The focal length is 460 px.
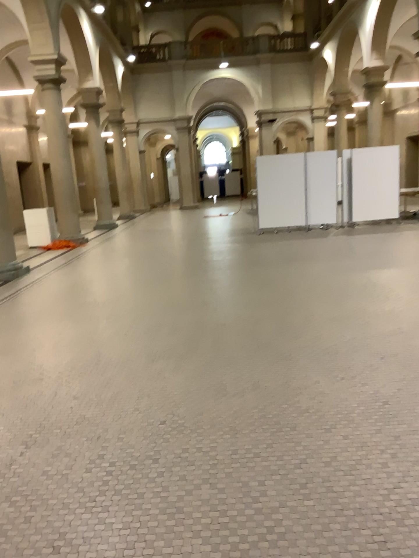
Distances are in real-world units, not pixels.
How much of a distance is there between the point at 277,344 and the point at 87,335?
1.90m

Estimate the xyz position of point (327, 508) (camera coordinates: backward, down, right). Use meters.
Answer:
(-2.07, 1.05, 0.53)

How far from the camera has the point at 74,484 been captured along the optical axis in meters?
2.36

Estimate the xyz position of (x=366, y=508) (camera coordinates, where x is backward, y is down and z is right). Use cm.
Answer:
(-206, 104, 70)

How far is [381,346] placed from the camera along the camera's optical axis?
3.85 meters

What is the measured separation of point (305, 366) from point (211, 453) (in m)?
1.30

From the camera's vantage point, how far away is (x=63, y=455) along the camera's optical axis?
103 inches

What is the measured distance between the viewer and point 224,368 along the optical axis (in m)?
3.64

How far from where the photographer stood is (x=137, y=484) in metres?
2.32

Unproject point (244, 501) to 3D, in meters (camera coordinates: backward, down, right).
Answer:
(-2.15, 1.06, 0.17)

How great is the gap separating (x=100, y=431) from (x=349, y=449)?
57.3 inches

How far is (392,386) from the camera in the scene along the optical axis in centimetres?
315

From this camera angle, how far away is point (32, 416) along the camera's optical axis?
122 inches

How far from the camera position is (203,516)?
6.84 feet

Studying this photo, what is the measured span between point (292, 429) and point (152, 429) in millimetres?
835

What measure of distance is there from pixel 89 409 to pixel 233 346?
1425 mm

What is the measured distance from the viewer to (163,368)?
3.71 m
